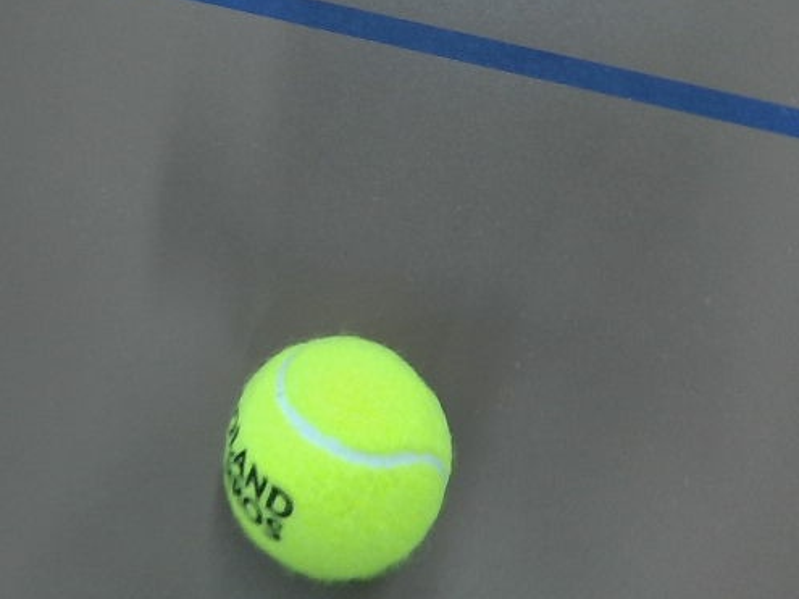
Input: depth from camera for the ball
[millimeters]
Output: about 203 millimetres
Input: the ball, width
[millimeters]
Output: about 67 millimetres
